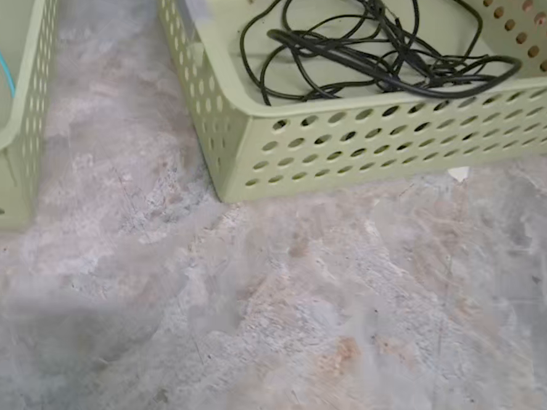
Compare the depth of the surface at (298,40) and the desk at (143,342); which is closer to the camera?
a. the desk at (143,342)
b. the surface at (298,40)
a
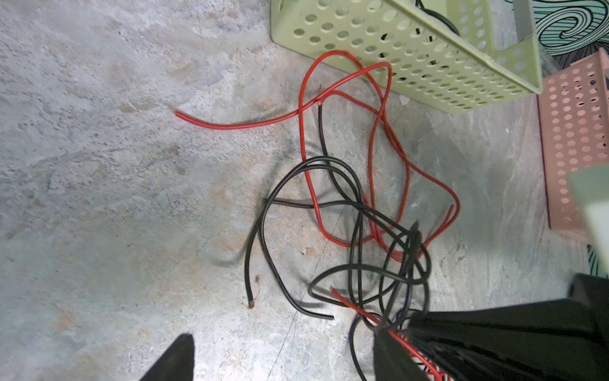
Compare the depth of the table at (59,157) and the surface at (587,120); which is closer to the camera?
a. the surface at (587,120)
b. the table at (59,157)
b
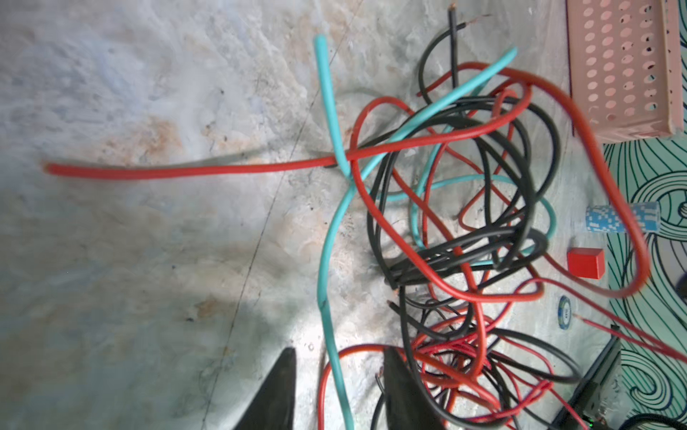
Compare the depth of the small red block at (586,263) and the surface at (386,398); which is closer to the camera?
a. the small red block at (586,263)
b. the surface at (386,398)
b
